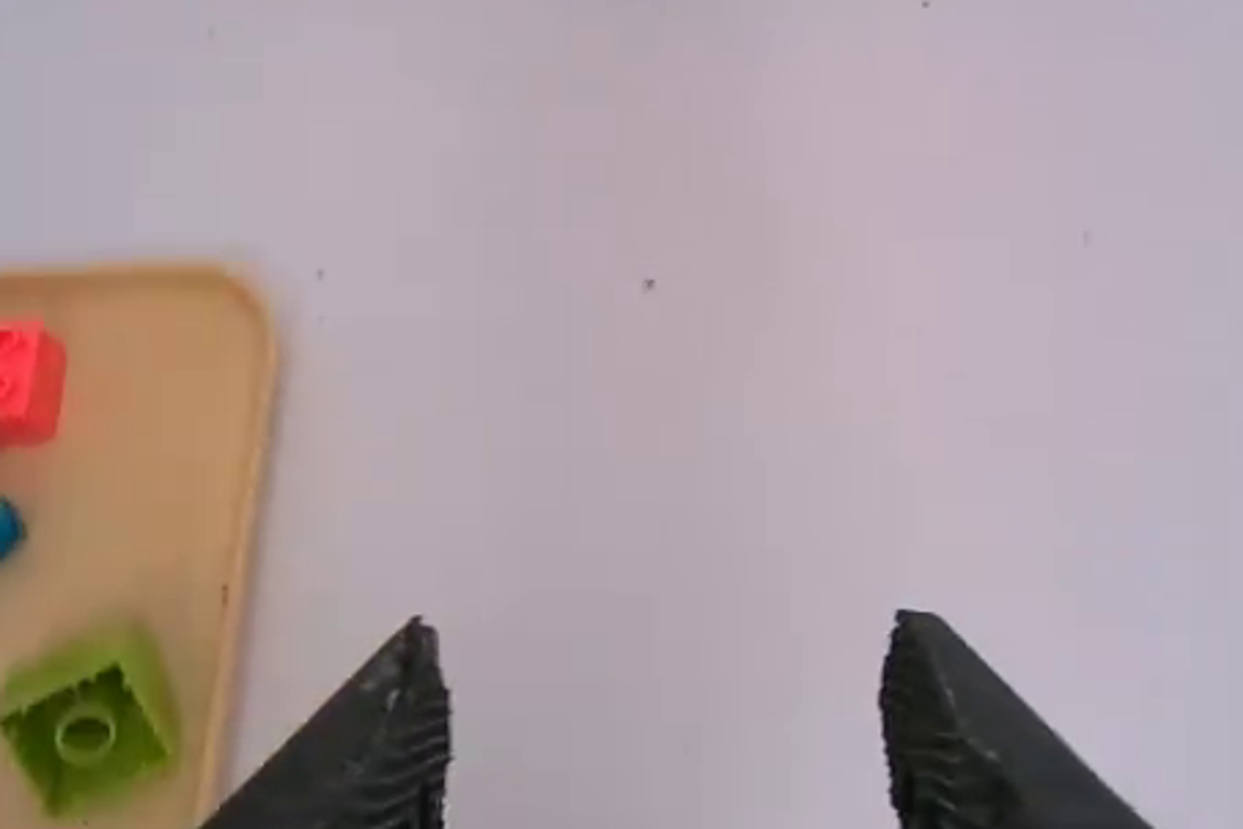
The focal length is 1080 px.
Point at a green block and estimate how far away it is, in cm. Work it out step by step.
Position in the image: (86, 715)
Edge pixels: (58, 648), (127, 785)
Size in pixels = √((127 - 58)² + (785 - 648)²) = 153 px
True size ≈ 3.8 cm
Depth = focal length · true size / size in pixels = 1080 · 3.8 / 153 = 26.8 cm
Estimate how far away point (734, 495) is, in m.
0.32
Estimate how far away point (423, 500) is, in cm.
31.5
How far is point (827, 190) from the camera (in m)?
0.38
